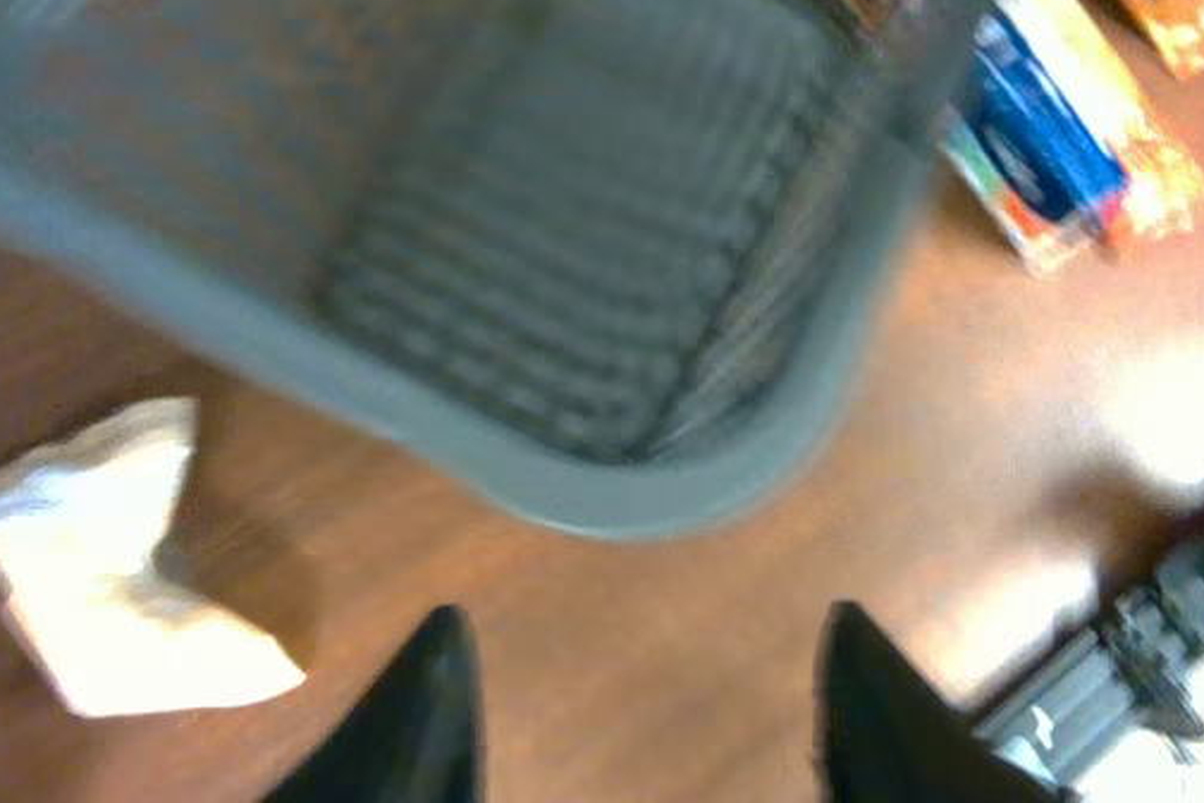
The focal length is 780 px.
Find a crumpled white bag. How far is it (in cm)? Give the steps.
Location: (89, 567)
Endpoints: (64, 441), (171, 710)
Apparent size = sqrt((171 - 64)^2 + (710 - 441)^2) = 289 px
Actual size ≈ 15.4 cm
Distance = focal length * actual size / apparent size = 780 * 15.4 / 289 = 41.6 cm
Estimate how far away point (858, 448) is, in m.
0.509
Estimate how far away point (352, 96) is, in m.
0.507
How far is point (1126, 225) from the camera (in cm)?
56.2
